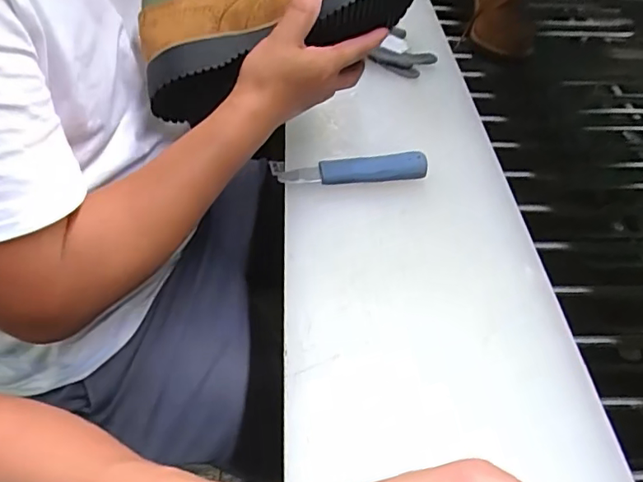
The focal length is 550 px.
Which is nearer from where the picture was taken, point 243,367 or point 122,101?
point 122,101

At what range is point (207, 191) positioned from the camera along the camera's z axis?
450 millimetres

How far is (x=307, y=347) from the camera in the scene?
1.445ft

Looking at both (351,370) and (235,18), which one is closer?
(351,370)

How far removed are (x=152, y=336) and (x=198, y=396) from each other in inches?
3.19

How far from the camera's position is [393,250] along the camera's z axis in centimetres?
52.9

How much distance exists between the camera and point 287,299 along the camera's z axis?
19.02 inches

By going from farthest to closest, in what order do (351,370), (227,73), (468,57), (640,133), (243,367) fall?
(640,133)
(468,57)
(243,367)
(227,73)
(351,370)

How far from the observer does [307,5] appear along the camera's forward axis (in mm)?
465

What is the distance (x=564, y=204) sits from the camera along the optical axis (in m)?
1.007

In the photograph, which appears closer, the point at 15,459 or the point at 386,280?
the point at 15,459

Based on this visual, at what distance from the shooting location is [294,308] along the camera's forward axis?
0.478m

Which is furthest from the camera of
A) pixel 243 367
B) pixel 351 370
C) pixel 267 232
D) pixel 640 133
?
pixel 640 133

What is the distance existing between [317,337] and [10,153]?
0.845 feet

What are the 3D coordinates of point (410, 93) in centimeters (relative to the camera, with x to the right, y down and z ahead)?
(11.6, -19.3, 71.4)

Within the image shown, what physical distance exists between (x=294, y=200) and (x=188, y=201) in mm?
148

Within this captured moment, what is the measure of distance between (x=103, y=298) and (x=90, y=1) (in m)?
0.239

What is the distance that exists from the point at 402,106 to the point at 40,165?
0.451 m

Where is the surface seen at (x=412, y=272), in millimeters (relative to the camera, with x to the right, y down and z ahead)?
(85, 30, 512)

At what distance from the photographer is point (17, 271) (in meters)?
0.374

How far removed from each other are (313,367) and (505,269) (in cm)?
20.9

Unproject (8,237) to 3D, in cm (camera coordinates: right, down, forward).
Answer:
(-20.6, -0.2, 36.0)

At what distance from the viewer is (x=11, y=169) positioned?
1.153 feet
